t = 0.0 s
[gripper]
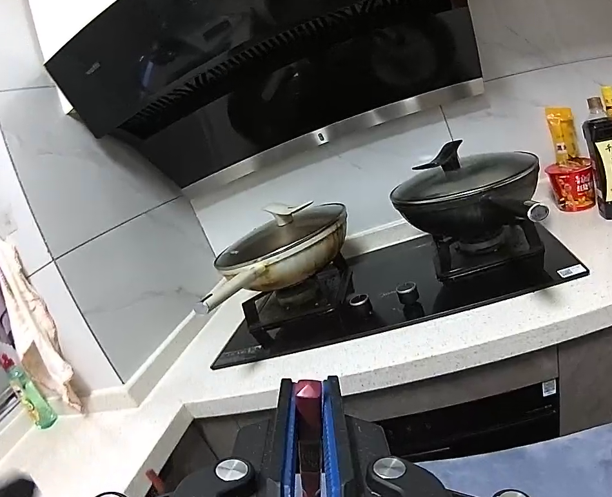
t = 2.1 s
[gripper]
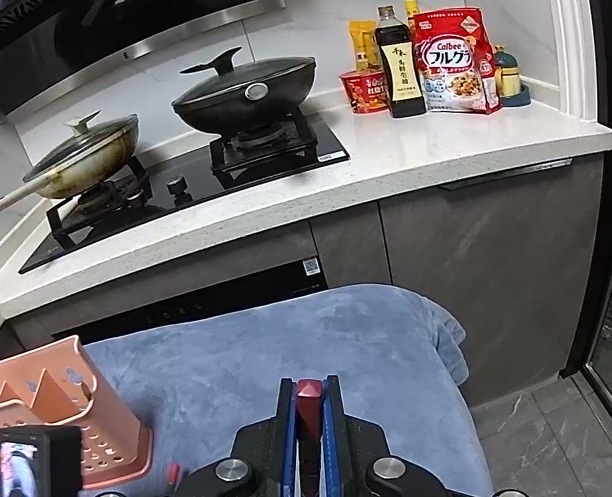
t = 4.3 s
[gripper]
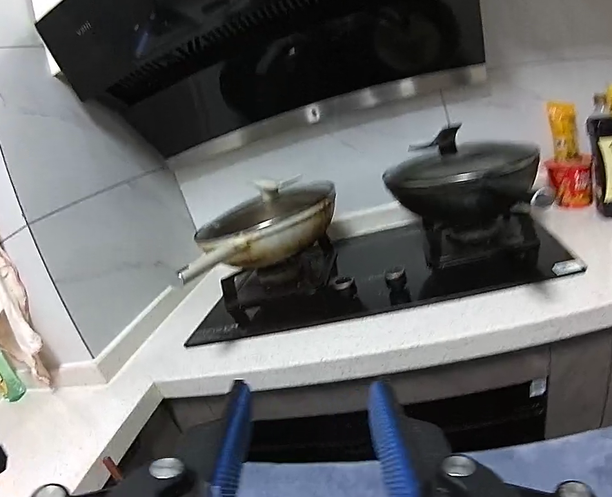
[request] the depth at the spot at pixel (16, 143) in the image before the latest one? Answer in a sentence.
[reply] From where the picture was taken, the spot at pixel (16, 143) in the image before the latest one is about 100.8 centimetres away.
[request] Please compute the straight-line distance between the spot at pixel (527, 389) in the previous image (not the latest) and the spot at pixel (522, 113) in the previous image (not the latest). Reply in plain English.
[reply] Straight-line distance, the spot at pixel (527, 389) in the previous image (not the latest) to the spot at pixel (522, 113) in the previous image (not the latest): 80.4 centimetres.
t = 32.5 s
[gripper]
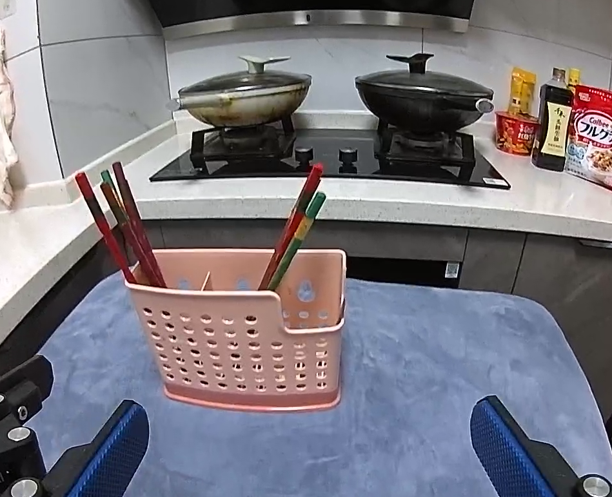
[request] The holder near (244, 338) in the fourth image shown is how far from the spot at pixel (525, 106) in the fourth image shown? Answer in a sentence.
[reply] The vector from the spot at pixel (525, 106) in the fourth image shown to the holder near (244, 338) in the fourth image shown has a length of 112.1 centimetres.
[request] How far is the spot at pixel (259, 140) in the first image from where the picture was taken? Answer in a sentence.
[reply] The camera's distance to the spot at pixel (259, 140) in the first image comes out to 102.3 centimetres.
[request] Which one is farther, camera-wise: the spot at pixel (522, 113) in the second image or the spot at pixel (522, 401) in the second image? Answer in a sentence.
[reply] Comparing how far the spot at pixel (522, 113) in the second image and the spot at pixel (522, 401) in the second image are from the camera, the farther is the spot at pixel (522, 401) in the second image.
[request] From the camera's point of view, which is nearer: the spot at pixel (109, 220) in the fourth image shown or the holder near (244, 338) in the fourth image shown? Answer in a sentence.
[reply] Between the spot at pixel (109, 220) in the fourth image shown and the holder near (244, 338) in the fourth image shown, the one closer to the camera is the holder near (244, 338) in the fourth image shown.
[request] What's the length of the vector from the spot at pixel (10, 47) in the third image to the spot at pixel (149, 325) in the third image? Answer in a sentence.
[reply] The spot at pixel (10, 47) in the third image and the spot at pixel (149, 325) in the third image are 73.6 centimetres apart.
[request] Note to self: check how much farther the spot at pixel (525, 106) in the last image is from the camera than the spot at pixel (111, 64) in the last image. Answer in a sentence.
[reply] The spot at pixel (525, 106) in the last image is more remote from the camera than the spot at pixel (111, 64) in the last image by 16.4 centimetres.
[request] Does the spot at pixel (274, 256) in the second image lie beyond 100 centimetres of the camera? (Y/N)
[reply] N
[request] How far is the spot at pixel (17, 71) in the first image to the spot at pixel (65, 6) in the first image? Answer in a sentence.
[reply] Going straight from the spot at pixel (17, 71) in the first image to the spot at pixel (65, 6) in the first image covers 18.5 centimetres.
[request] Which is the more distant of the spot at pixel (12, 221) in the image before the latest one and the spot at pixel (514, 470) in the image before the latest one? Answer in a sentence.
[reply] When the spot at pixel (12, 221) in the image before the latest one and the spot at pixel (514, 470) in the image before the latest one are compared by camera distance, the farther is the spot at pixel (12, 221) in the image before the latest one.
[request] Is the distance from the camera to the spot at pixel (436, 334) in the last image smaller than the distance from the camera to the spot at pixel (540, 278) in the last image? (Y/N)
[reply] Y
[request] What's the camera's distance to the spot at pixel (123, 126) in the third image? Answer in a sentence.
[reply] The camera is separated from the spot at pixel (123, 126) in the third image by 96.4 centimetres.
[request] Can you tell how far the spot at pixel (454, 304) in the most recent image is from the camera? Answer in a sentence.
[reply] The spot at pixel (454, 304) in the most recent image appears at a camera distance of 51.2 centimetres.
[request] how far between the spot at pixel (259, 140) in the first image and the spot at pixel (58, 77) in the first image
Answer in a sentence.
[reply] The spot at pixel (259, 140) in the first image and the spot at pixel (58, 77) in the first image sit about 54.7 centimetres from each other.
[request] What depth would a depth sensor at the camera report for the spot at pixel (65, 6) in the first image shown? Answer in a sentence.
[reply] From the lens, the spot at pixel (65, 6) in the first image shown is about 67.4 centimetres away.
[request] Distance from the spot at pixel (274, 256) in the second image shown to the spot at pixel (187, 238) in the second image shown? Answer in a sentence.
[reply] The actual distance between the spot at pixel (187, 238) in the second image shown and the spot at pixel (274, 256) in the second image shown is close to 15.1 centimetres.
